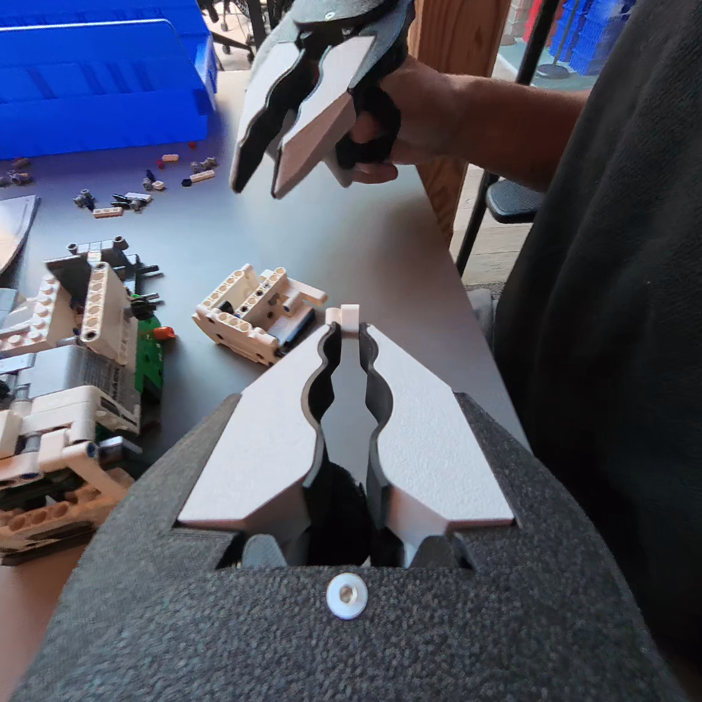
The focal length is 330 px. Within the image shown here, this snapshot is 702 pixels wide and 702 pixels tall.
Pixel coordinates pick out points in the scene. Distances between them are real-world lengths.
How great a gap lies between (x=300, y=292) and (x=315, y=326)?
0.084 feet

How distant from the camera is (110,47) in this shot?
322 mm

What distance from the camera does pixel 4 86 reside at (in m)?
0.329

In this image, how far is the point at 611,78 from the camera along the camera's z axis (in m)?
0.214

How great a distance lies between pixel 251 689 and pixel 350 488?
13.1 centimetres

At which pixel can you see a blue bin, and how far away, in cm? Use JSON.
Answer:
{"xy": [76, 75], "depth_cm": 33.4}

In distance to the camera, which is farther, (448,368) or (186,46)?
(186,46)

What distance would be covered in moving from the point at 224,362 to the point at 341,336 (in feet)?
0.369

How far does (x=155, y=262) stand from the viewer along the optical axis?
0.280 metres

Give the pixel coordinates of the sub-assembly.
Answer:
(253, 317)

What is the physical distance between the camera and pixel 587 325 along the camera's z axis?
217mm

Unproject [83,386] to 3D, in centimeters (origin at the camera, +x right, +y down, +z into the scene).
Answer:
(-11.0, 1.5, 13.7)

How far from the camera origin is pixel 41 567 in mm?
153

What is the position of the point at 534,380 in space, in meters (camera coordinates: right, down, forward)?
(0.150, 0.025, 0.270)

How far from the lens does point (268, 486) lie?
0.069m

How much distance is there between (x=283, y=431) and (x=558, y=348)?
0.232 metres

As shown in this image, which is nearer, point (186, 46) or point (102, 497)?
point (102, 497)

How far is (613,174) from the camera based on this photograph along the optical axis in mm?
195

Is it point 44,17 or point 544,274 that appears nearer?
point 544,274
